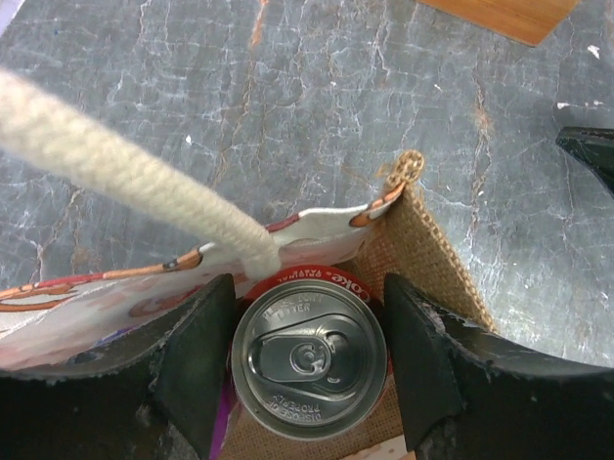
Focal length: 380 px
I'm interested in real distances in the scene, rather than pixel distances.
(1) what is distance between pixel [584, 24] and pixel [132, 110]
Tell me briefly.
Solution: Around 12.7 in.
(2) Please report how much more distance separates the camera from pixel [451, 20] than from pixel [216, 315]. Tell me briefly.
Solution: Around 5.9 in, I think.
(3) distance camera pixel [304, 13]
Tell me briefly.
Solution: Roughly 10.7 in.
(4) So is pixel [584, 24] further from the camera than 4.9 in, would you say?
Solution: yes
